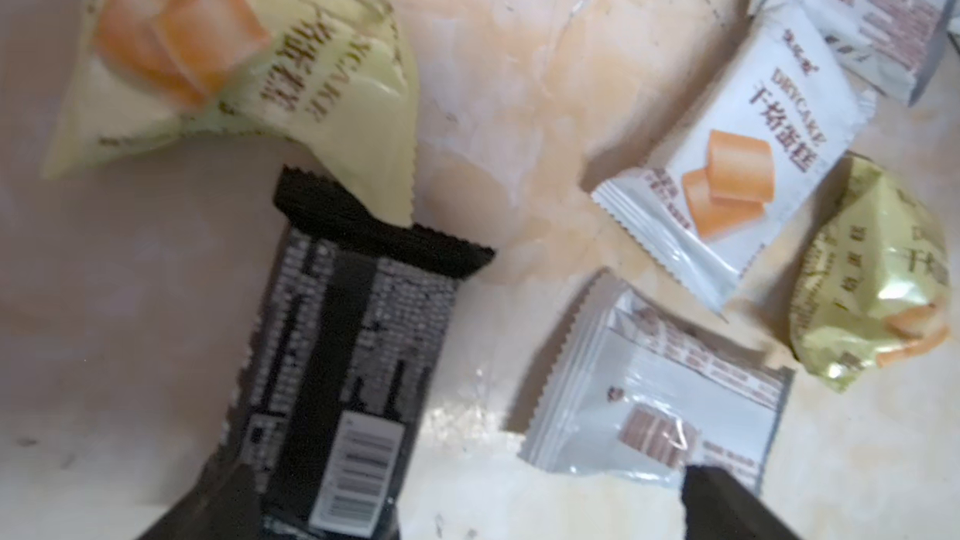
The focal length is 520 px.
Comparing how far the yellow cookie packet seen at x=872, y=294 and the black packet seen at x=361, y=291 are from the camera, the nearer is the black packet.
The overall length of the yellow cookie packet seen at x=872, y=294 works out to 6.2 cm.
